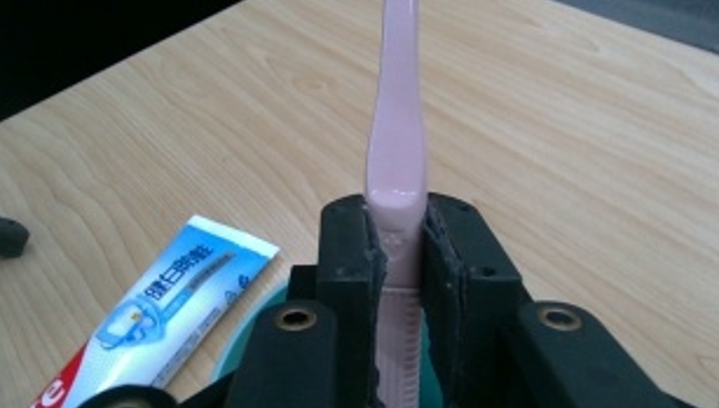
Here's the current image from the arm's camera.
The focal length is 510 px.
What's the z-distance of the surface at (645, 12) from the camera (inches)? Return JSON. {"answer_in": 56.0}
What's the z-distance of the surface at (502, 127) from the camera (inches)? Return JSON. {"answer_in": 12.7}
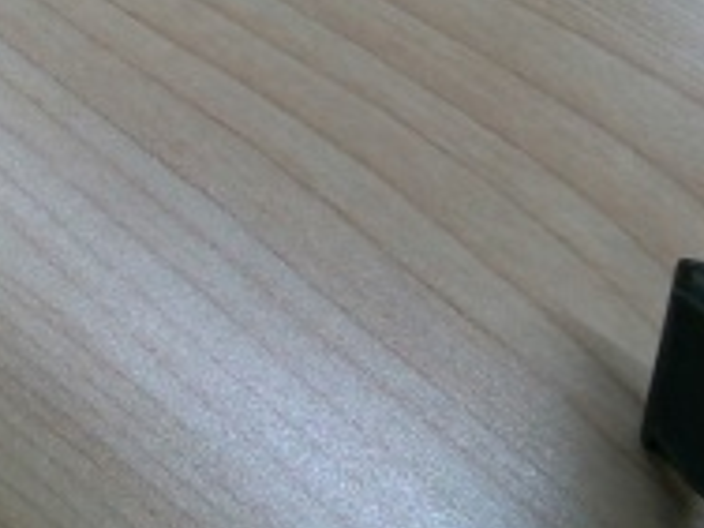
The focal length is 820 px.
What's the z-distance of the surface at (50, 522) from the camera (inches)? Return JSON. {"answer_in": 3.5}
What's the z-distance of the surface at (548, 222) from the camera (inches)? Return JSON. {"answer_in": 4.6}
